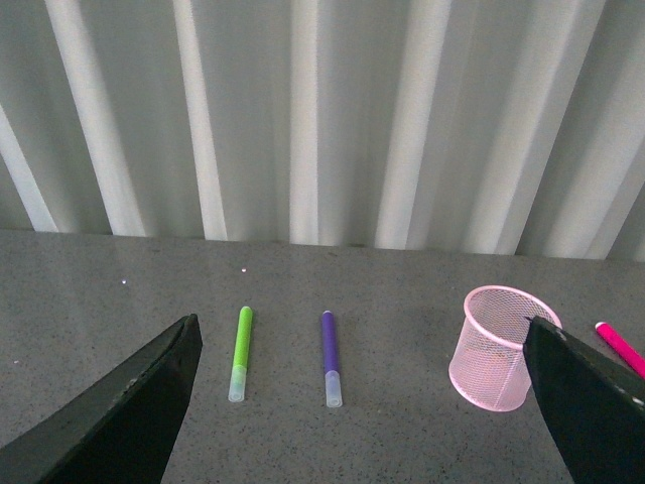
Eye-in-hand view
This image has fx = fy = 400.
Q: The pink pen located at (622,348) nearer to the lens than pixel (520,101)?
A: Yes.
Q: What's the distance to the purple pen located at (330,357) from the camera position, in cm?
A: About 45.1cm.
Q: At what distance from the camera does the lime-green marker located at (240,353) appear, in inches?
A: About 17.6in.
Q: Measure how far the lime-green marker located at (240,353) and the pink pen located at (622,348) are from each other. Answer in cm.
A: About 45.5cm.
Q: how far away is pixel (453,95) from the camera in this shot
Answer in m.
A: About 0.554m.
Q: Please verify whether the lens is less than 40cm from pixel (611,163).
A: No.
